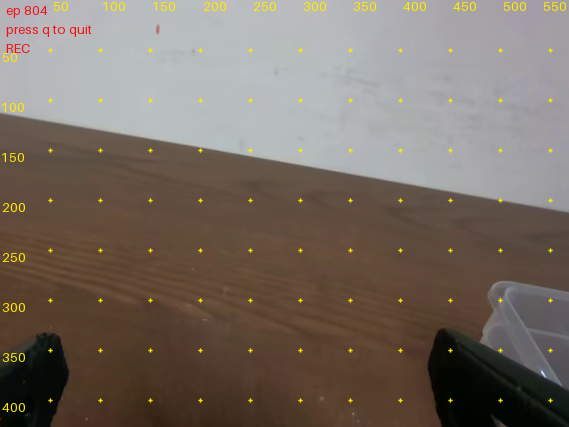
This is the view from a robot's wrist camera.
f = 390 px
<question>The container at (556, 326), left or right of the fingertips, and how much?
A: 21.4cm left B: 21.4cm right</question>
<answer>B</answer>
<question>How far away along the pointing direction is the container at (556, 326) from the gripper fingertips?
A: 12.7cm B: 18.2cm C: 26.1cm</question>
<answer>A</answer>
